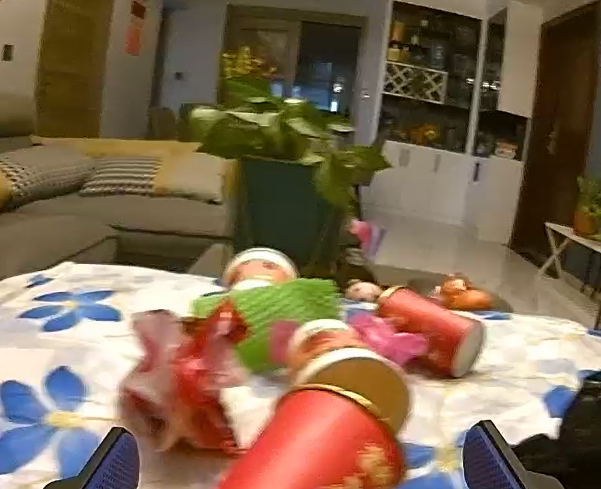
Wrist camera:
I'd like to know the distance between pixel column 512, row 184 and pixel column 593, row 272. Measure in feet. 5.9 feet.
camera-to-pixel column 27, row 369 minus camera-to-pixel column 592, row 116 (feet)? -9.3 feet.
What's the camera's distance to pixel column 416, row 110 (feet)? 16.1 feet.
